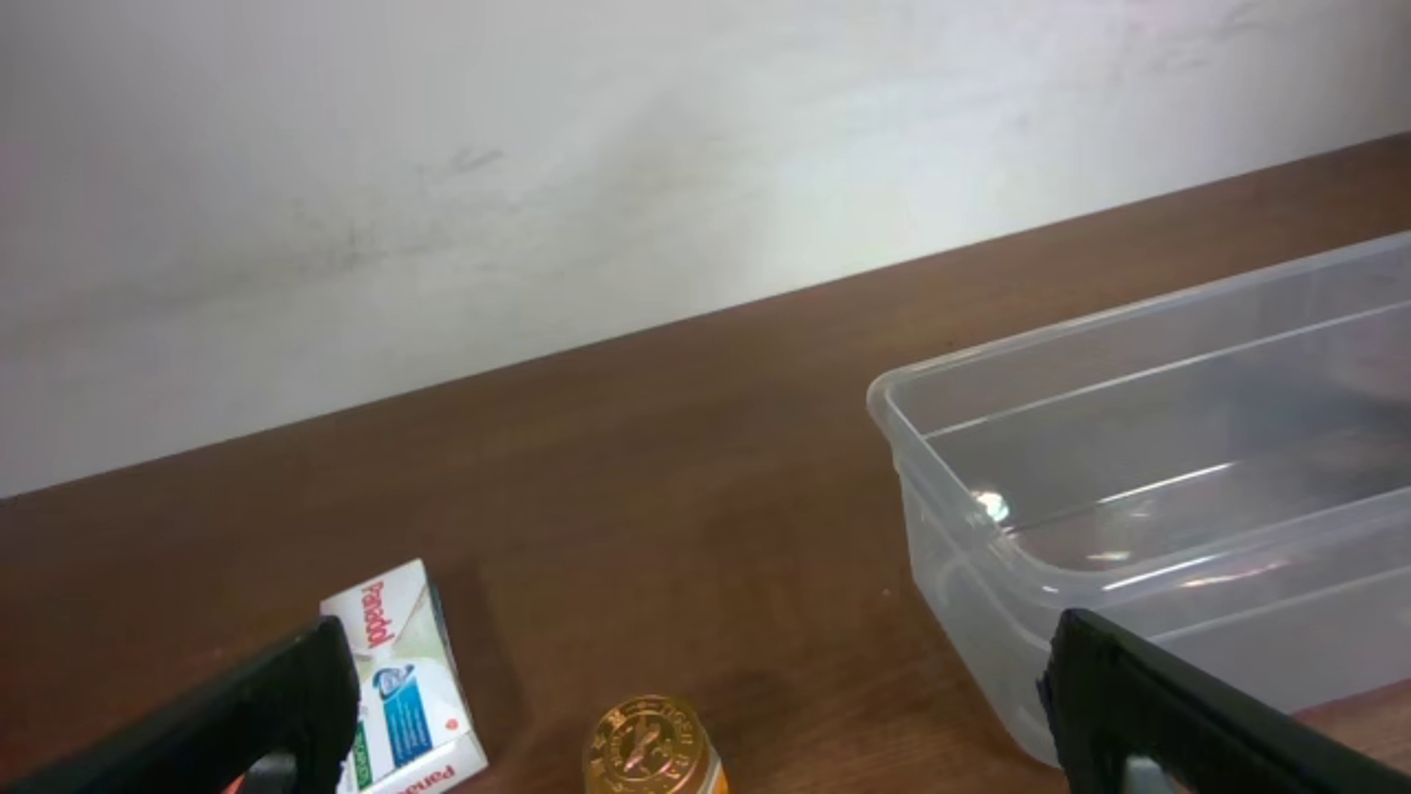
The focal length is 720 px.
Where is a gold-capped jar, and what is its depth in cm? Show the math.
Location: (649, 753)
Edge pixels: (587, 744), (711, 744)
Size in the image = 711 - 587 = 124 px
Real size: about 3.9 cm
Depth = focal length * real size / size in the image = 720 * 3.9 / 124 = 22.6 cm
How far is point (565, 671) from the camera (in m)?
0.320
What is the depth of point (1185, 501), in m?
0.332
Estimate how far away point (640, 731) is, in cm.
22.6
